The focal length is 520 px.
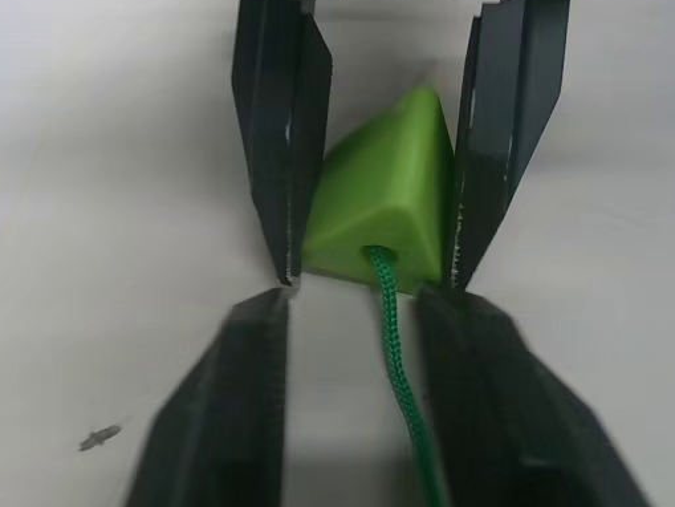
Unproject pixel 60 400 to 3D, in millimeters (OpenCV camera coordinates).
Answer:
(-52, 28, 94)

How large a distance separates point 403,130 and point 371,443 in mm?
57

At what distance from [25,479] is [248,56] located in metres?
0.09

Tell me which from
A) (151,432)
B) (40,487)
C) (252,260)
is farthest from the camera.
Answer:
(252,260)

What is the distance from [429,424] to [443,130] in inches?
2.17

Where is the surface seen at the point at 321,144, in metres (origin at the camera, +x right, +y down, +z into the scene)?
(-0.003, -0.023, 0.112)

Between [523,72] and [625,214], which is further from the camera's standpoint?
[625,214]

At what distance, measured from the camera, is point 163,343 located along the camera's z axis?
0.10m

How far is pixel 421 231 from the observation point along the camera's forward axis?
92 millimetres

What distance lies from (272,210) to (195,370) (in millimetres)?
40

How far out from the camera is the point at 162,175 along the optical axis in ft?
0.40

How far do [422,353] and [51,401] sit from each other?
71 millimetres

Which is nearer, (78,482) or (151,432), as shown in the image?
(151,432)

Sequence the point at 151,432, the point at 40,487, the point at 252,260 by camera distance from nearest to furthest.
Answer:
the point at 151,432, the point at 40,487, the point at 252,260

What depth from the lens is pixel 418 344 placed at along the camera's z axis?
3.96 inches

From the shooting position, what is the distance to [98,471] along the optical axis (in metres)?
0.09

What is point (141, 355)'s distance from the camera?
0.10m

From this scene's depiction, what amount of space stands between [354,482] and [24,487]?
0.06 metres

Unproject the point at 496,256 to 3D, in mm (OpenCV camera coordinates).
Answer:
(34, 1, 112)

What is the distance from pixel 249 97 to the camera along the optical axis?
9.5 centimetres

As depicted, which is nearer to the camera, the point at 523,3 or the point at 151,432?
the point at 151,432

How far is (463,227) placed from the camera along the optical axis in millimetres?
94

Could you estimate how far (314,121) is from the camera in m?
0.11
